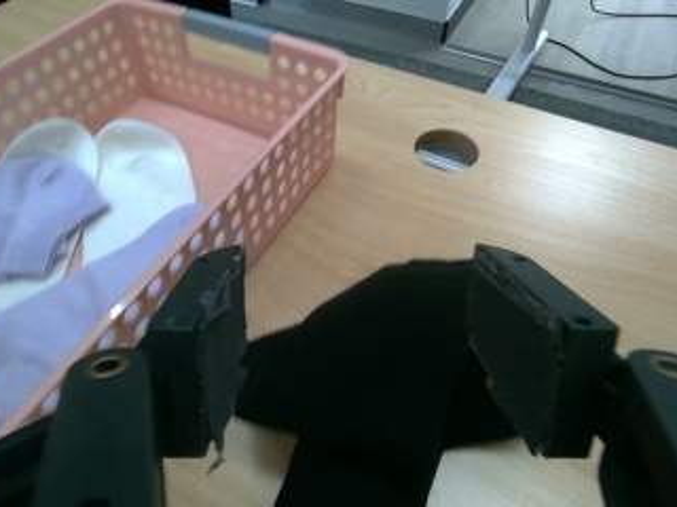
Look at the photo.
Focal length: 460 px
<question>Tell me the distance from the viewpoint to the basket at (273,49). [cm] A rough figure will do. Don't use digits.</question>
<answer>thirty-one centimetres</answer>
<question>Tell me the distance from the viewpoint to the black sock at (369,358). [cm] A rough figure will do. Don't use digits.</question>
<answer>twenty-three centimetres</answer>
<question>Tell me the distance from the viewpoint to the spot at (343,216). [cm] A rough figure will do. Don't use digits.</question>
<answer>thirty-two centimetres</answer>
<question>Tell me the distance from the viewpoint to the spot at (523,47). [cm] A rough figure will do. Don't use digits.</question>
<answer>one hundred forty-eight centimetres</answer>
<question>Tell me the distance from the viewpoint to the spot at (43,34). [cm] A rough figure will do. Don't use digits.</question>
<answer>forty-eight centimetres</answer>
